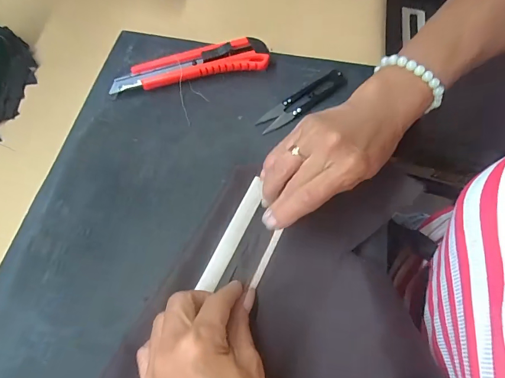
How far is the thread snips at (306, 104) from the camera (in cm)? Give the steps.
Opposite edges: (262, 133), (346, 79)
Actual size across the view: about 9.7 cm
Size in pixels = sqrt((346 - 262)^2 + (133 - 79)^2) = 100 px
Focal length: about 340 px
Distance from the camera = focal length * actual size / size in pixels = 340 * 9.7 / 100 = 33.0 cm
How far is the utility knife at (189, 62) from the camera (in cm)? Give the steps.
Opposite edges: (114, 79), (269, 51)
Actual size across the view: about 15.6 cm
Size in pixels = sqrt((269 - 114)^2 + (79 - 51)^2) = 158 px
Distance from the camera = focal length * actual size / size in pixels = 340 * 15.6 / 158 = 33.6 cm
